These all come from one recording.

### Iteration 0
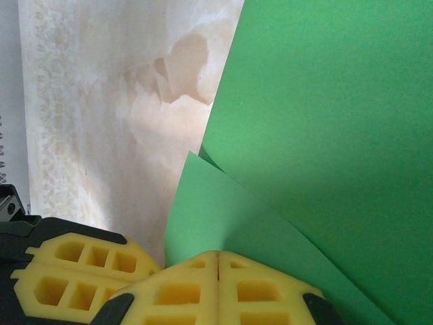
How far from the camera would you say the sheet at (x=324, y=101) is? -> Approximately 66 millimetres.

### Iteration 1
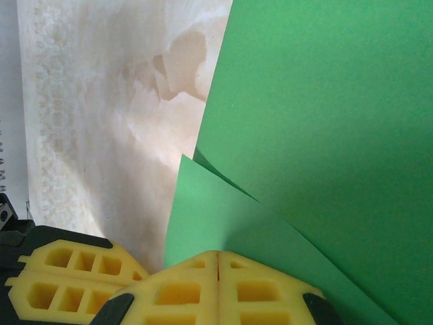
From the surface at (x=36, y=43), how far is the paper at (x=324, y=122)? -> Looks like 412 millimetres.
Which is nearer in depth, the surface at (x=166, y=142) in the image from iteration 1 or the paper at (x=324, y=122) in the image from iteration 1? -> Should be the paper at (x=324, y=122) in the image from iteration 1.
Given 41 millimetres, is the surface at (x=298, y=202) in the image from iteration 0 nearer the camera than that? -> no

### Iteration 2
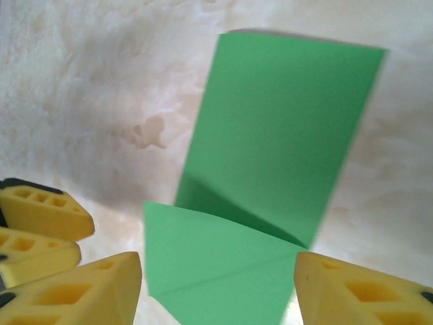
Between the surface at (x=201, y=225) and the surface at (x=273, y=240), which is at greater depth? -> The surface at (x=201, y=225) sits farther back.
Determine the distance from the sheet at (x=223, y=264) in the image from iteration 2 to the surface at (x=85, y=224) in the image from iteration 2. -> I'd say 101 millimetres.
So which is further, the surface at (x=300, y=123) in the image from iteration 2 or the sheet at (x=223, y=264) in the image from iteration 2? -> My answer is the sheet at (x=223, y=264) in the image from iteration 2.
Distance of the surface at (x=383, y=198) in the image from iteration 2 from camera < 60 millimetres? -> no
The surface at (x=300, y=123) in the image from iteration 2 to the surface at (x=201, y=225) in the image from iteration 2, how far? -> Best guess: 91 millimetres.
